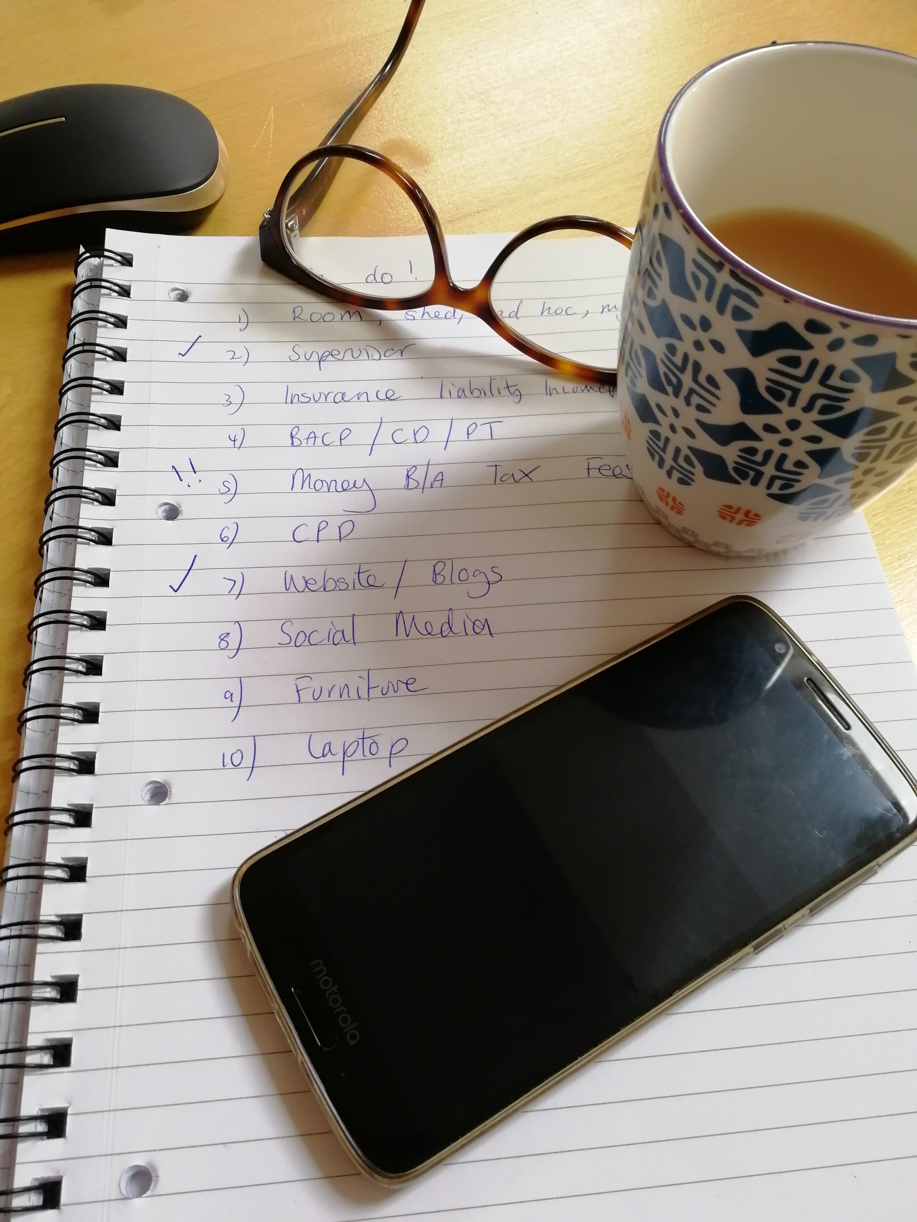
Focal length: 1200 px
Taking the motorola logo on phone and the glasses lens at column 358, row 223 at their real sizes, the bigger is the glasses lens.
Of the motorola logo on phone and the glasses lens at column 358, row 223, nearest the camera position is the motorola logo on phone.
